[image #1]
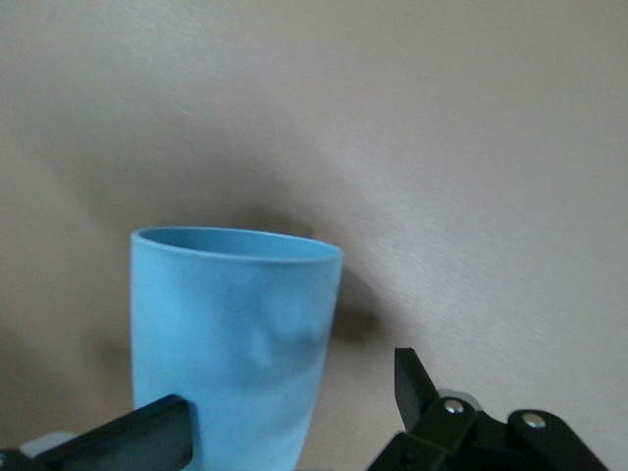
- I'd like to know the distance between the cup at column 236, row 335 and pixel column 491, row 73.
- 156 mm
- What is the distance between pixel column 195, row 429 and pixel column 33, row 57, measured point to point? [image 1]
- 186 mm
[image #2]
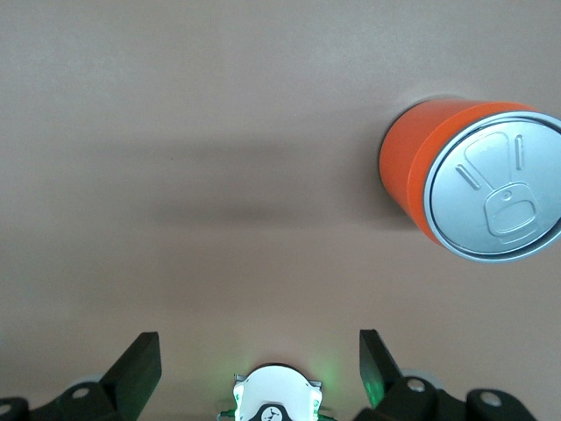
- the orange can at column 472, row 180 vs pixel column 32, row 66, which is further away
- Pixel column 32, row 66
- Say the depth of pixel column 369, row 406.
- 723 mm
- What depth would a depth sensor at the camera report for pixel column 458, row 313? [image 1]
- 170 mm
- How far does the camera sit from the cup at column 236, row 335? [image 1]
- 122 mm
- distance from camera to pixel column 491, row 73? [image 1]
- 170 mm
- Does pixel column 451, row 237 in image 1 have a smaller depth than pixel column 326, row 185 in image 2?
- Yes
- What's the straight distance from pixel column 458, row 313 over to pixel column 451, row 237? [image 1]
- 34 mm
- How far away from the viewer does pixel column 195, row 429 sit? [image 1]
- 126 mm
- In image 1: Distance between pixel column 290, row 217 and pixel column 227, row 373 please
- 76 mm
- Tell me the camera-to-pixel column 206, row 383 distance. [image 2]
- 747 mm
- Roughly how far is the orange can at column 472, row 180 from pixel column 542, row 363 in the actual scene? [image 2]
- 541 mm
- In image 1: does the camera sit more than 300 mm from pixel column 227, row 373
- No
